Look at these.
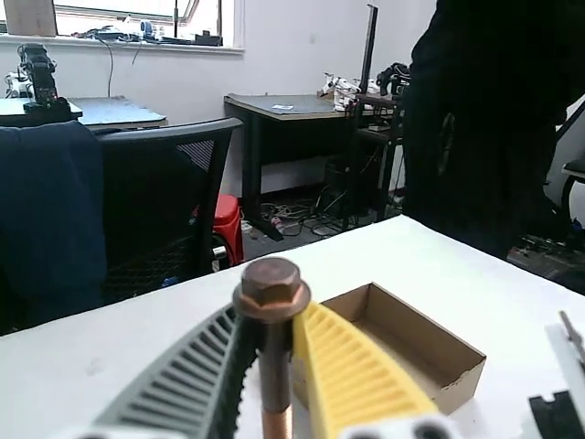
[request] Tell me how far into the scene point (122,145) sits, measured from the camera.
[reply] 28.8 inches
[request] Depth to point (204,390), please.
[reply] 3.5 inches
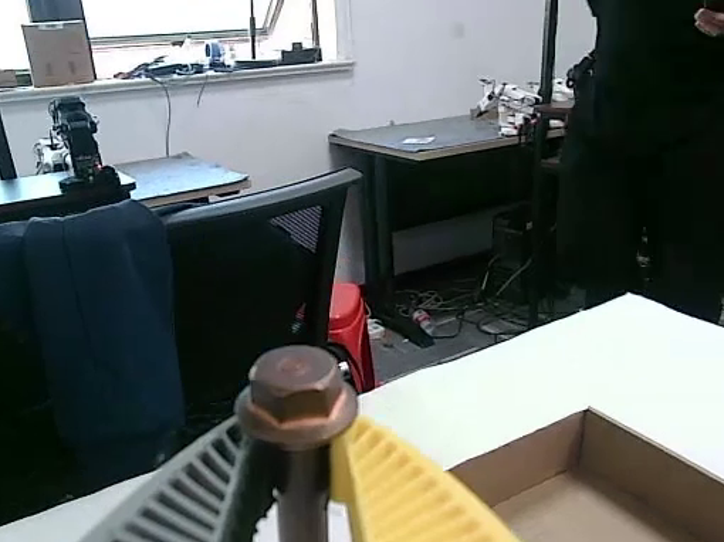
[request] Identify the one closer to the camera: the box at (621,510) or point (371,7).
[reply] The box at (621,510)
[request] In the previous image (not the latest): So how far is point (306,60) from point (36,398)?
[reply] 106.1 inches
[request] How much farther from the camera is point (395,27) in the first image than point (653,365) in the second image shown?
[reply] 90.0 inches
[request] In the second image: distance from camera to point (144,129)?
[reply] 89.4 inches
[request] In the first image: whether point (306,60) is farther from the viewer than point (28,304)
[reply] Yes
